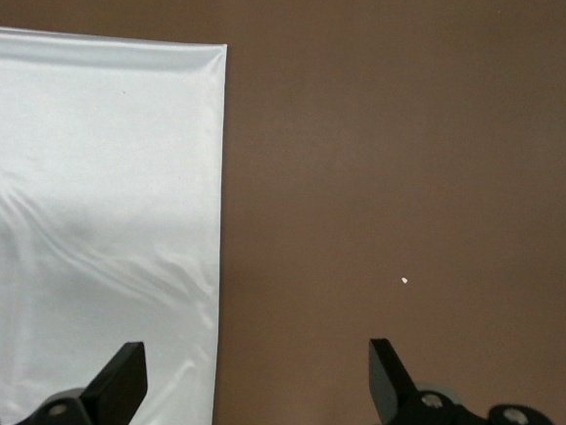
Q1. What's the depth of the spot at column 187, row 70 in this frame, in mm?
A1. 563 mm

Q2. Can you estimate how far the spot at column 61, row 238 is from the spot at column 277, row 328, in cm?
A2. 36.0 cm

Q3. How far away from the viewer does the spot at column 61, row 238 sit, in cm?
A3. 56.9 cm

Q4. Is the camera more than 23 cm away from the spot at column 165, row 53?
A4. yes

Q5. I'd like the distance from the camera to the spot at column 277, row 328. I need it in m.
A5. 0.611 m

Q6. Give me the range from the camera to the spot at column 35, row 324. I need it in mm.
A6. 576 mm

